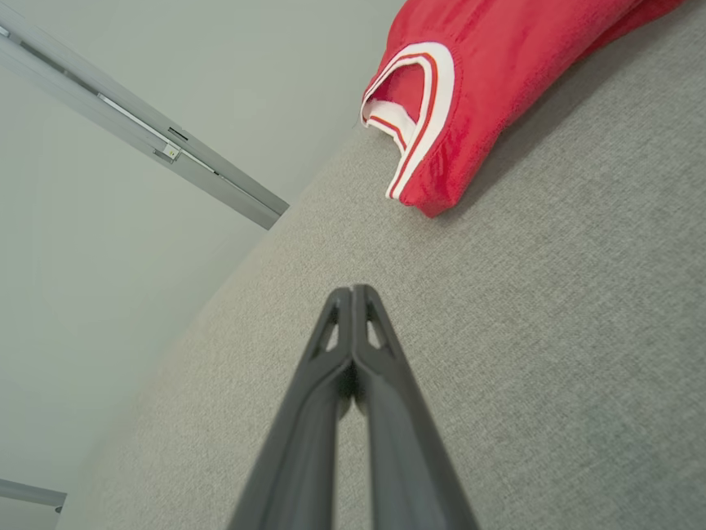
Prompt: Camera distance of the garment seen at column 494, row 71 (mm)?
Response: 208

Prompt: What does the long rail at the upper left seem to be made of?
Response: Metal, perhaps aluminium

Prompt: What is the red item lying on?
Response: A grey, fabric-like surface

Prompt: How far would I have to move to get from the spot at column 492, row 121 to the garment seen at column 494, row 71 in a straight line (mm)?
Response: 27

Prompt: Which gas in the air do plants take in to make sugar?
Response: Carbon dioxide

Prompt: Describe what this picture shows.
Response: A dark grey gripper points across a speckled grey surface towards a red garment with white-striped trim, with pale panels and a metal rail off to the left.

